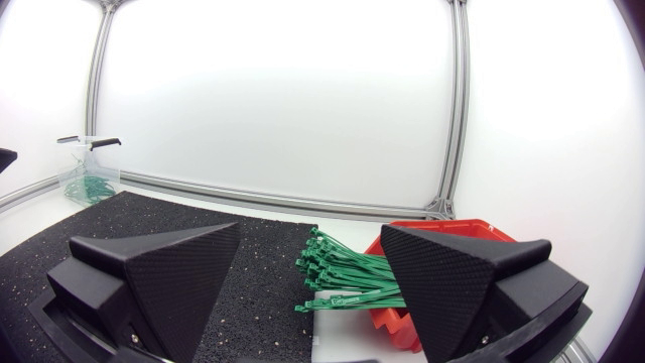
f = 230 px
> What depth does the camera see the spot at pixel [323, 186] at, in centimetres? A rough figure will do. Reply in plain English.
Looking through the camera, the spot at pixel [323, 186] is about 64 centimetres away.
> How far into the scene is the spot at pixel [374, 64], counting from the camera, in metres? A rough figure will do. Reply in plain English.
The spot at pixel [374, 64] lies at roughly 0.57 metres from the camera.
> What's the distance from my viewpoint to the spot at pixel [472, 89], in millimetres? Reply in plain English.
The distance between the lens and the spot at pixel [472, 89] is 496 millimetres.
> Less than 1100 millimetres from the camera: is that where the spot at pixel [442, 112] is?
Yes
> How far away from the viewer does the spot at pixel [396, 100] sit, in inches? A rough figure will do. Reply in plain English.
Along the camera's viewing axis, the spot at pixel [396, 100] is 23 inches out.
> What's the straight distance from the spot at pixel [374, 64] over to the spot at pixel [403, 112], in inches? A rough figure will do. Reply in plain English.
Taking depth into account, the spot at pixel [374, 64] and the spot at pixel [403, 112] are 6 inches apart.
